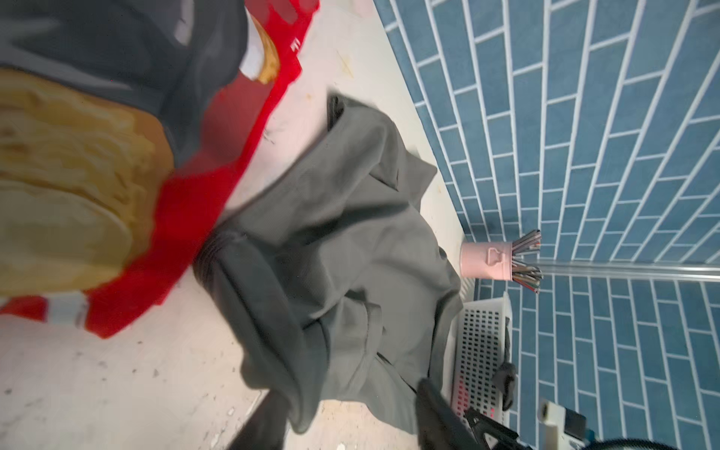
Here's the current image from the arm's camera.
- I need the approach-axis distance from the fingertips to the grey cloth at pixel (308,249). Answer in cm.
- About 11.2 cm.
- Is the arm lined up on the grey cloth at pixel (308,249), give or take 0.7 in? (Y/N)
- N.
